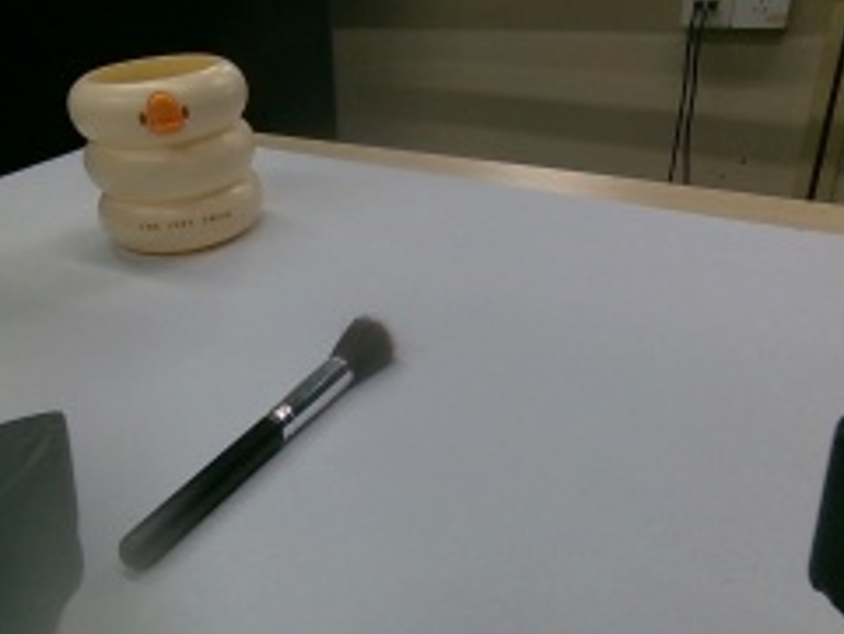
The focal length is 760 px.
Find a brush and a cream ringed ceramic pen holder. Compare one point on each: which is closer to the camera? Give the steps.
Brush: at (362, 355), depth ≈ 31.8 cm
Cream ringed ceramic pen holder: at (155, 106), depth ≈ 40.2 cm
Depths: 31.8 < 40.2
Answer: brush
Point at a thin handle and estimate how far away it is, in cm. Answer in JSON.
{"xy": [166, 527], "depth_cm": 24.4}
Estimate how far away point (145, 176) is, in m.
0.42
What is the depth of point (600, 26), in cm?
144.5
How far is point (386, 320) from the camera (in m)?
0.36
